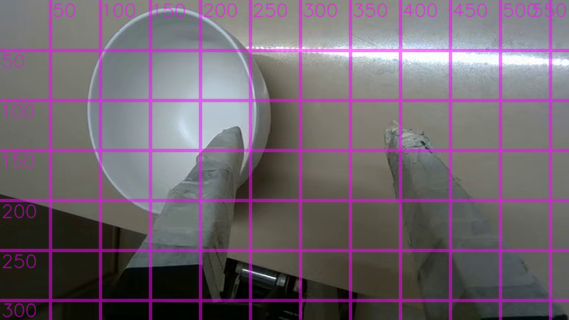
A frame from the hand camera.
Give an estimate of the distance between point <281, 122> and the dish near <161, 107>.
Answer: roughly 8.6 centimeters
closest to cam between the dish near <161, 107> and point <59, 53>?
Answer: Closer: the dish near <161, 107>
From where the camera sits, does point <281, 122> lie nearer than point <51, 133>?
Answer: Yes
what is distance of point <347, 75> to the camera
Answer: Maybe 21.9 centimeters.
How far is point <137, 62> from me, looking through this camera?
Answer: Somewhere near 22.0 centimeters.
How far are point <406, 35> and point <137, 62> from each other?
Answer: Roughly 17.1 centimeters.
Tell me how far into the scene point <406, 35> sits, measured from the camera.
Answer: Point <406, 35> sits about 20.5 centimeters away.
